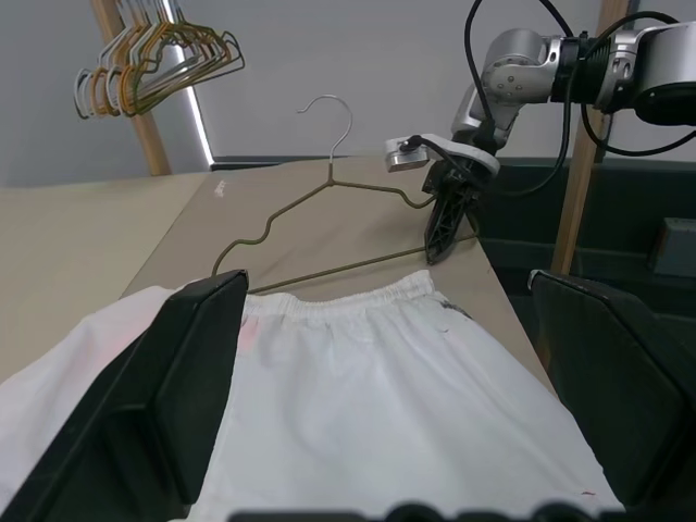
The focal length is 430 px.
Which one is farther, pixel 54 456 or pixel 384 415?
pixel 384 415

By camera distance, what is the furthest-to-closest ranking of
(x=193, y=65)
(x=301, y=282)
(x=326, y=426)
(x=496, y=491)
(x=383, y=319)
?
1. (x=193, y=65)
2. (x=301, y=282)
3. (x=383, y=319)
4. (x=326, y=426)
5. (x=496, y=491)

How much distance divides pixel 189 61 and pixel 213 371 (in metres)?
0.79

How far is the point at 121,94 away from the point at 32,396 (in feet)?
1.49

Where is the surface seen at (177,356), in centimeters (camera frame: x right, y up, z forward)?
(-2.6, -1.5, 6.6)

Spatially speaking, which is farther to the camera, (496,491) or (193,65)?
(193,65)

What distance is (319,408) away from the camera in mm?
286

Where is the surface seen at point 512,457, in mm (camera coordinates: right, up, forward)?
(97, -113, 242)

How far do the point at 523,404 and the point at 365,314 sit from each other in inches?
5.53

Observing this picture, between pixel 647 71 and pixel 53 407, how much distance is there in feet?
1.72

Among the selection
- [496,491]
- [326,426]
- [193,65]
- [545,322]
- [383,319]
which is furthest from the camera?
[193,65]

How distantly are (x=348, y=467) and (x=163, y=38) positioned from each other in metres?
0.70

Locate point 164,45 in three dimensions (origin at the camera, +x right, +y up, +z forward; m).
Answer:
(-0.284, 0.343, 0.675)

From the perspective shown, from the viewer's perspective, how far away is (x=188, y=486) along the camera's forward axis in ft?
0.23

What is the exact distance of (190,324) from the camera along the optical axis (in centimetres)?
7.2

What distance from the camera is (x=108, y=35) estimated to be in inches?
26.60

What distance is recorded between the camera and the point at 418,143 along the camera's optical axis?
428mm

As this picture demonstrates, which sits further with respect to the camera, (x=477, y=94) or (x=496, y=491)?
(x=477, y=94)

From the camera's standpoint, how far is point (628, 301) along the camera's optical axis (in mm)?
76

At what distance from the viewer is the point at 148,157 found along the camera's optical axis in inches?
30.14

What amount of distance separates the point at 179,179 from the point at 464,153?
51.0 centimetres

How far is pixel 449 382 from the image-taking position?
0.956 feet

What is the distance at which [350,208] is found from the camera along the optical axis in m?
0.56
